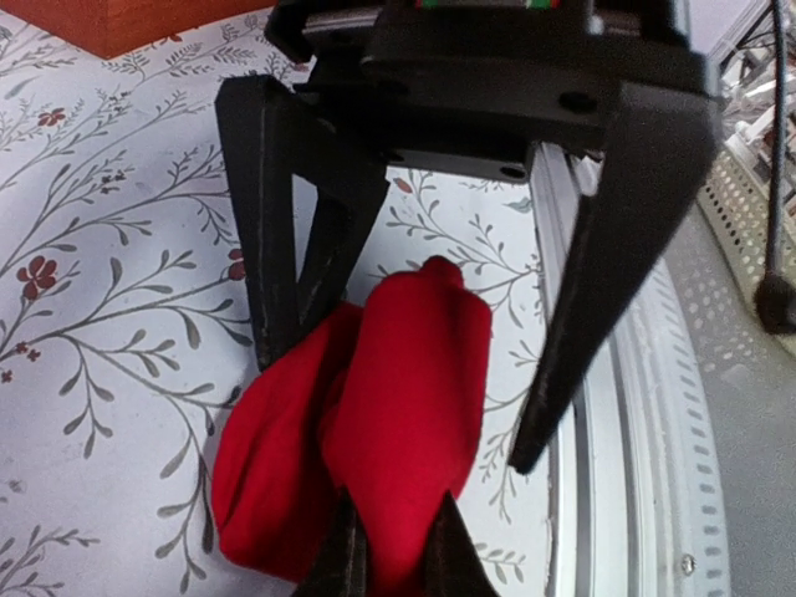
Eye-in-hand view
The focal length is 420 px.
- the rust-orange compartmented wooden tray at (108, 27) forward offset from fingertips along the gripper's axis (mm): 132
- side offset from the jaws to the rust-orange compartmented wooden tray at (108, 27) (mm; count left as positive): 145
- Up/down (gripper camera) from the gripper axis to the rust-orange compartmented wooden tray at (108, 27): up
